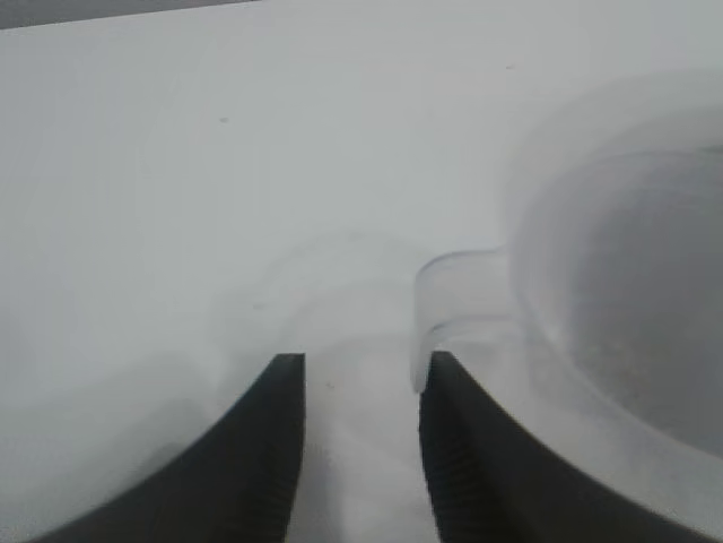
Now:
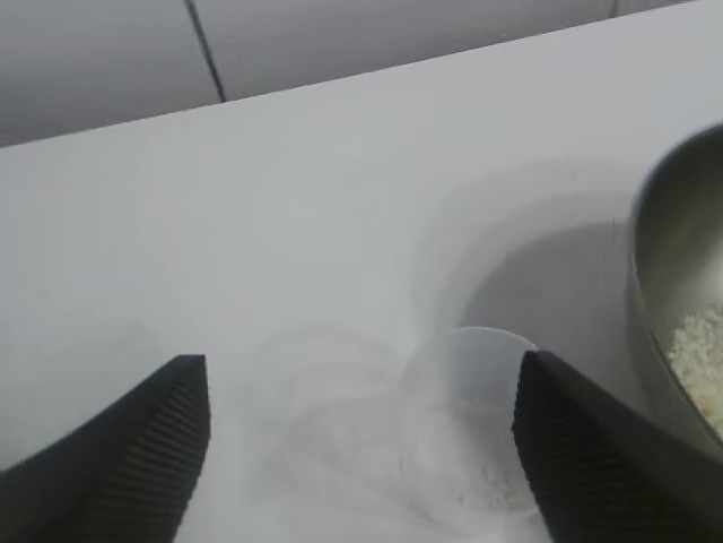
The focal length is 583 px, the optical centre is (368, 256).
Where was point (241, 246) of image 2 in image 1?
[219, 158]
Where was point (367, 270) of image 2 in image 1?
[399, 190]
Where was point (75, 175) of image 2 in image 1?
[12, 81]
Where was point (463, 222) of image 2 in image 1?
[538, 135]
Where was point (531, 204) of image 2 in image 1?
[635, 115]
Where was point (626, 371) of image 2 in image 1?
out of view
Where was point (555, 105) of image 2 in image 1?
[651, 16]
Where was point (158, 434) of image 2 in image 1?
on the gripper
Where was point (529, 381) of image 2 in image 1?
on the gripper
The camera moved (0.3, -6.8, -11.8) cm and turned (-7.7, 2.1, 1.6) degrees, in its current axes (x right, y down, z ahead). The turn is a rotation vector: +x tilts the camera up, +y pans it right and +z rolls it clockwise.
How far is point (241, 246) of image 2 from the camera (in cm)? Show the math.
In image 1: (219, 158)
Lens distortion: small
Without the rotation = (219, 158) rotated by (7.7, -2.1, -1.6) degrees = (187, 78)
Disparity in y = 78 − 246 = -168 px
Pixels from centre = 78 − 256 = -178 px
Depth = (focal length × move down − pixels from centre × move ahead) ÷ disparity = (583 × (-6.8) − (-178) × (-11.8)) ÷ (-168) = (-3964.4 − 2100.4) ÷ (-168) = -6064.8 ÷ (-168) = 36.1 cm
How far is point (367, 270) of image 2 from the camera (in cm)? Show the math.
In image 1: (399, 190)
Lens distortion: small
Without the rotation = (399, 190) rotated by (7.7, -2.1, -1.6) degrees = (375, 108)
Disparity in y = 108 − 270 = -162 px
Pixels from centre = 108 − 256 = -148 px
Depth = (focal length × move down − pixels from centre × move ahead) ÷ disparity = (583 × (-6.8) − (-148) × (-11.8)) ÷ (-162) = (-3964.4 − 1746.4) ÷ (-162) = -5710.8 ÷ (-162) = 35.3 cm
